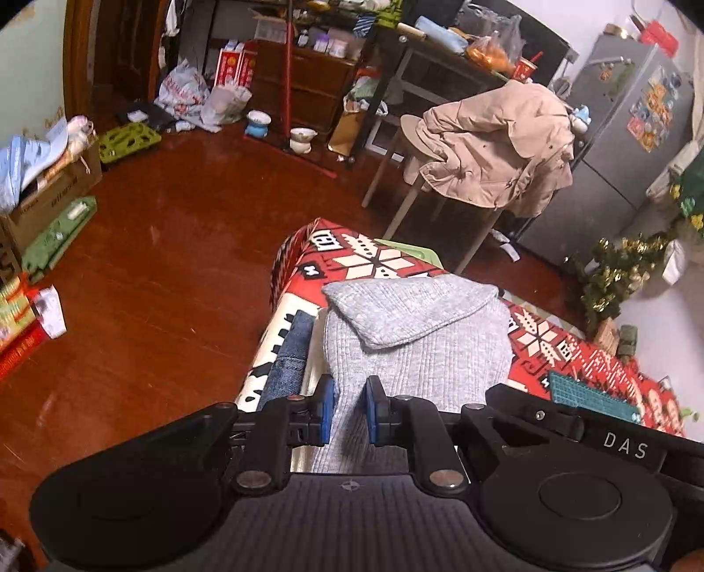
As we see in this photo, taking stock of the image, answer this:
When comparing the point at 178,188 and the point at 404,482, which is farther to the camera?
the point at 178,188

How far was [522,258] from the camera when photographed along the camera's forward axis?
5.039ft

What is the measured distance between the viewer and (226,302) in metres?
0.838

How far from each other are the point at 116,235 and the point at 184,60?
48.40 inches

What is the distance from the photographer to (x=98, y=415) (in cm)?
55.3

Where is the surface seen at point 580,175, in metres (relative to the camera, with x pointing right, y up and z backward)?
(1.070, 0.616, -1.164)

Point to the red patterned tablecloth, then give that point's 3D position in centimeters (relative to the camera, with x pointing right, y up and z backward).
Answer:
(365, 260), at (1.7, 5.4, -37.3)

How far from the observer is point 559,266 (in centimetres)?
154.1

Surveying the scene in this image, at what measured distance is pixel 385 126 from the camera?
5.039 feet

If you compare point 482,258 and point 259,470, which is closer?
point 259,470

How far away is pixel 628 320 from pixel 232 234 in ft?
5.905

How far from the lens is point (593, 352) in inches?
17.54

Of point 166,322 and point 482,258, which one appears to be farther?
point 482,258

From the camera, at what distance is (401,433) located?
0.318 feet

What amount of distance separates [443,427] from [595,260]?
1.742m

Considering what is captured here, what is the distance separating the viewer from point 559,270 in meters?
1.593

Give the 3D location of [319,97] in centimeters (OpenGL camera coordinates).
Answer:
(-14.7, 97.3, -129.6)

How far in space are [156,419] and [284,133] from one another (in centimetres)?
129.9

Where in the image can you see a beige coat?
[493, 154]

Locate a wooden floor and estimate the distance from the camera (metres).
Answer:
(176, 264), 0.852 metres

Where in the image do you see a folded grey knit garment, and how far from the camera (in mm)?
(418,343), 175 mm
